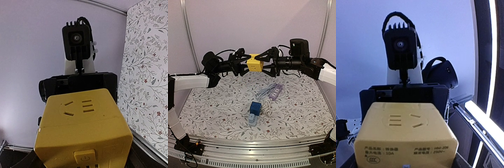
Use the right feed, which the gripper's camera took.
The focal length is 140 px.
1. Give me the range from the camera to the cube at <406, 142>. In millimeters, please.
70 mm
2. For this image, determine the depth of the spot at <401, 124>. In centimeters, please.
8.4 cm
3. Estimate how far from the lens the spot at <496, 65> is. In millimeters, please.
2044 mm
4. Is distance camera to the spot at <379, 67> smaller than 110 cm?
yep
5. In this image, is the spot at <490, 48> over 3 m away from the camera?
nope
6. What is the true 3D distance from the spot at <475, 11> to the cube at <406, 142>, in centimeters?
271.8 cm
